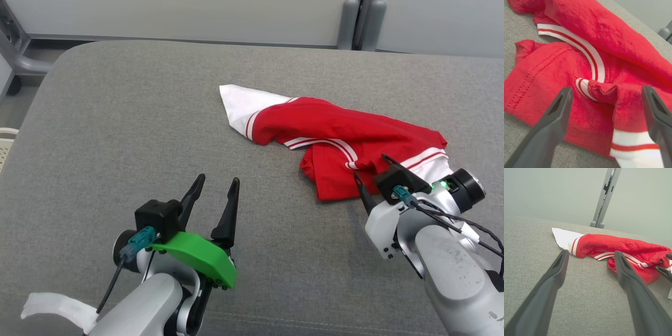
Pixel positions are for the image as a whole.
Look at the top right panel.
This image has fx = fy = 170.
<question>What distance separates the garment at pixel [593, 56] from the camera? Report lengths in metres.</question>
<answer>0.180 metres</answer>
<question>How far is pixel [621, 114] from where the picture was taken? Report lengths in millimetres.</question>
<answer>113 millimetres</answer>
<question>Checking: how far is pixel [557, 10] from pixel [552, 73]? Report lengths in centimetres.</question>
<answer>7.3 centimetres</answer>
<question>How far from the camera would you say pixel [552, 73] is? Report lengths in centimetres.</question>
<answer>15.4 centimetres</answer>
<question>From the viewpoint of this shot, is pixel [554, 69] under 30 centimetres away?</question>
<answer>yes</answer>
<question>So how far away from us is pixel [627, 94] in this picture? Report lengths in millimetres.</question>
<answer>117 millimetres</answer>
